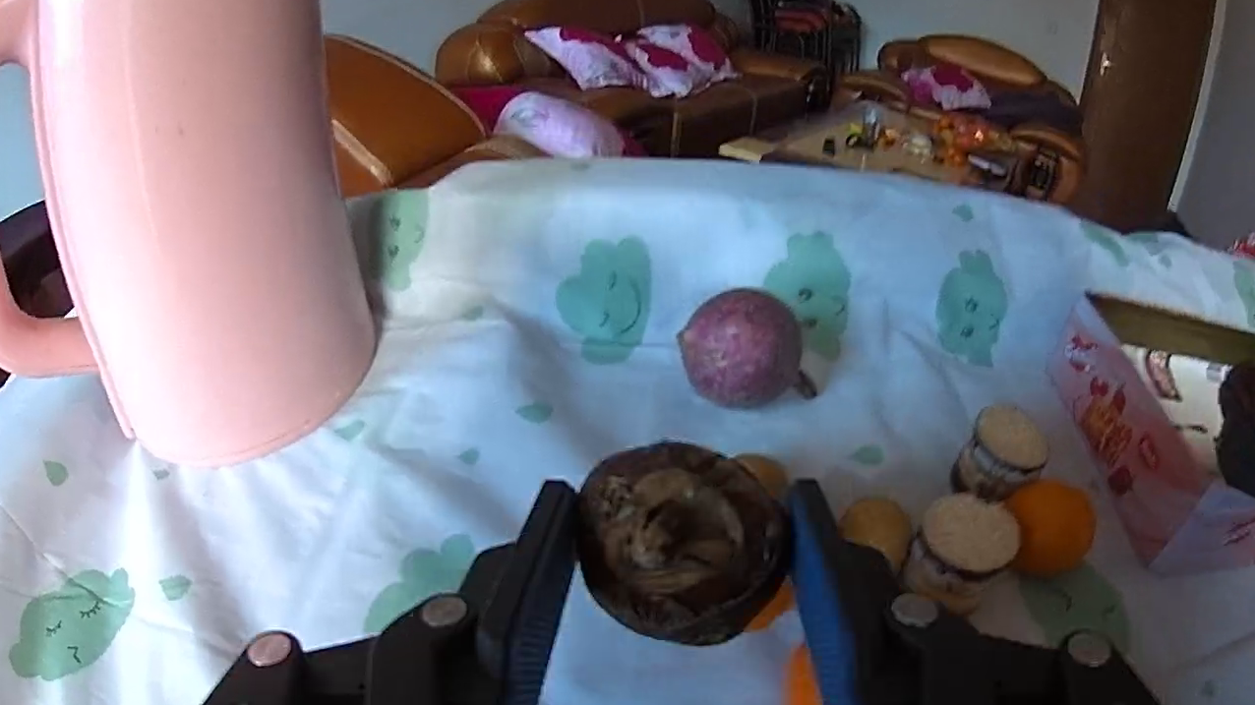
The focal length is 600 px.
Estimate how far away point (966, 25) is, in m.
3.433
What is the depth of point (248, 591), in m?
0.145
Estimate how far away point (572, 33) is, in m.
2.196
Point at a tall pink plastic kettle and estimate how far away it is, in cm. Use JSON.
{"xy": [229, 256], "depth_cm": 16.6}
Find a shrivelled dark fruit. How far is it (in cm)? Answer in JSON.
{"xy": [683, 544], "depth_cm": 10.6}
